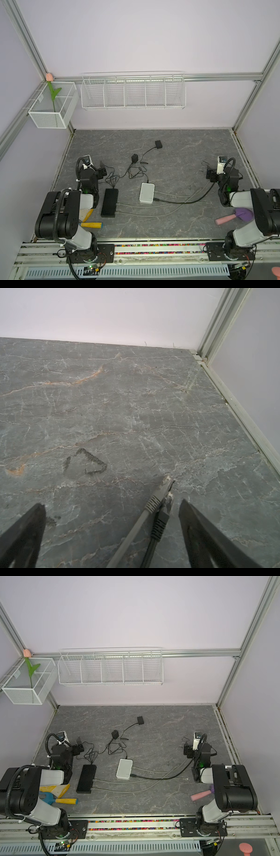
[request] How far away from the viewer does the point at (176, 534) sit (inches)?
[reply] 6.3 inches
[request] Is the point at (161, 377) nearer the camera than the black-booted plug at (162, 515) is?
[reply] nope
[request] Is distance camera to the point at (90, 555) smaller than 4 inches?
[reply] nope
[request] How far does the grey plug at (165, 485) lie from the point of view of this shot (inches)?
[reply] 6.8 inches
